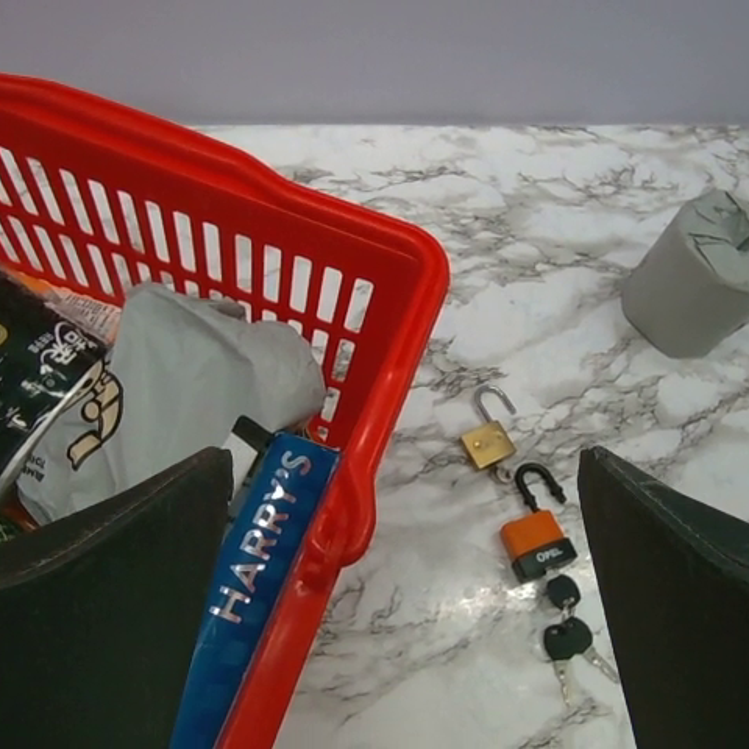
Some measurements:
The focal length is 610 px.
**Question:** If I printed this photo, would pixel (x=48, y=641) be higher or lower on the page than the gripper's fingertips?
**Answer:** lower

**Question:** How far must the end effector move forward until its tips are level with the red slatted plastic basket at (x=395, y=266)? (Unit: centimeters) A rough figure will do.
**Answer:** 14

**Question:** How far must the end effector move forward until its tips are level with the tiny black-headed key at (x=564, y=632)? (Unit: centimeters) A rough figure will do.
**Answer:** 6

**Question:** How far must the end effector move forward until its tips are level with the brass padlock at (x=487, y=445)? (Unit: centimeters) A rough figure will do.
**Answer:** 19

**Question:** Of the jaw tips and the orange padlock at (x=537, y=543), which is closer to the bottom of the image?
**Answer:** the orange padlock at (x=537, y=543)

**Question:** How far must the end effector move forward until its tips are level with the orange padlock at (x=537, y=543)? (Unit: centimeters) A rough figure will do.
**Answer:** 11

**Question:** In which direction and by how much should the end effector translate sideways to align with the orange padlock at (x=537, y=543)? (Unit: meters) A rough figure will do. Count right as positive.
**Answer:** 0.08

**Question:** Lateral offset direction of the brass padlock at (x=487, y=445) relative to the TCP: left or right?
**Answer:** right

